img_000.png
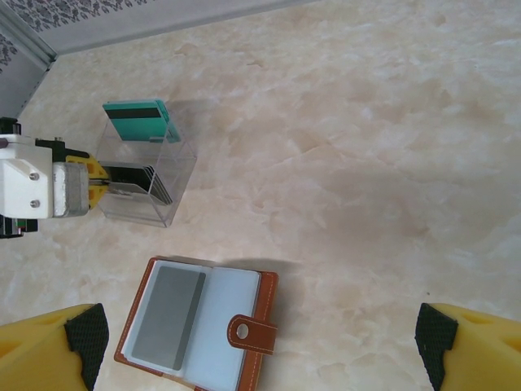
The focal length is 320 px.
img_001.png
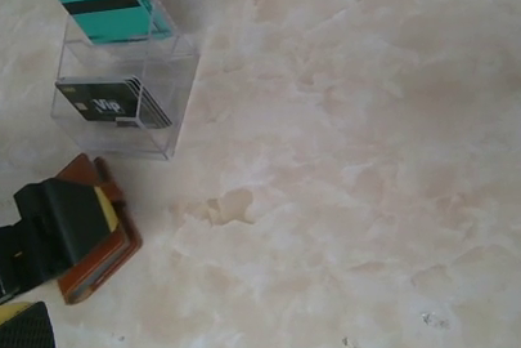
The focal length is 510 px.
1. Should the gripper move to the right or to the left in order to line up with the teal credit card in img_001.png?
left
